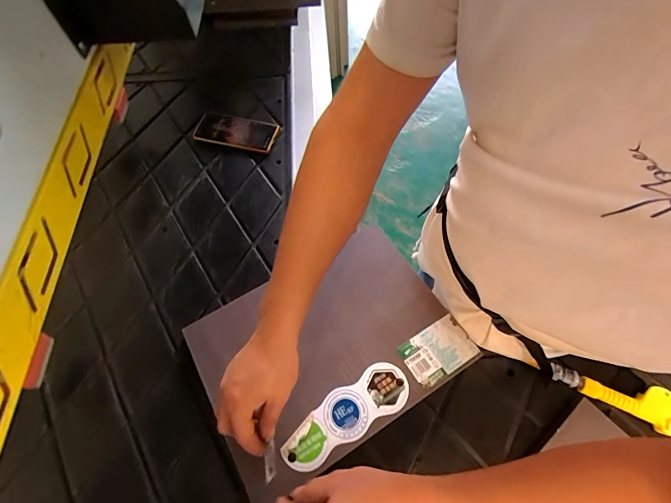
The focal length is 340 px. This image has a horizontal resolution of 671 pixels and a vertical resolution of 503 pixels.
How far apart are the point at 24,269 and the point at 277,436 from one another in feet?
1.052

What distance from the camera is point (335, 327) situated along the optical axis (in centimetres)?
49.6

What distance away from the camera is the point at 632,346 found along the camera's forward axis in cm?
20.8

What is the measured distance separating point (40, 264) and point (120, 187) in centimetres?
39.6

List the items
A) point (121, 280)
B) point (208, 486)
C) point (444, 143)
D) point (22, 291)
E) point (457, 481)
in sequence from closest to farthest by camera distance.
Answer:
point (22, 291) → point (457, 481) → point (208, 486) → point (121, 280) → point (444, 143)

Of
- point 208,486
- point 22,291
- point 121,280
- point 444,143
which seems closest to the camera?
point 22,291

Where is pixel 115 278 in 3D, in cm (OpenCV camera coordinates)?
(-37.0, 4.6, 57.1)

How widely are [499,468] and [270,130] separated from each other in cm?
65.8

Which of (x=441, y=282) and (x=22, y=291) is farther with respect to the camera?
(x=441, y=282)

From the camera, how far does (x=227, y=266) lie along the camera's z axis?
0.571 meters

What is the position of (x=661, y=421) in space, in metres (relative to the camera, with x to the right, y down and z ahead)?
(0.410, 0.214, 0.427)

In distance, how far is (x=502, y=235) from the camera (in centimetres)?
30.1

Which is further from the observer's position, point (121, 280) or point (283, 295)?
point (121, 280)

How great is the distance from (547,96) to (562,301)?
145 mm

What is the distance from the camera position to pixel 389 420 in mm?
440

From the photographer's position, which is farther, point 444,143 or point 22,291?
point 444,143

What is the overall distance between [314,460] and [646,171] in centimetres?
43.2

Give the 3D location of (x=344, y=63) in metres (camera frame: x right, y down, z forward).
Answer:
(0.053, -1.112, 2.011)

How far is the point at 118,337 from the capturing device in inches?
19.94

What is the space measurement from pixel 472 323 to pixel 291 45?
817 mm

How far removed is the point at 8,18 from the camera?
0.925ft

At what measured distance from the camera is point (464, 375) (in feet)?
1.572

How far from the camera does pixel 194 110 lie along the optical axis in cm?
78.7
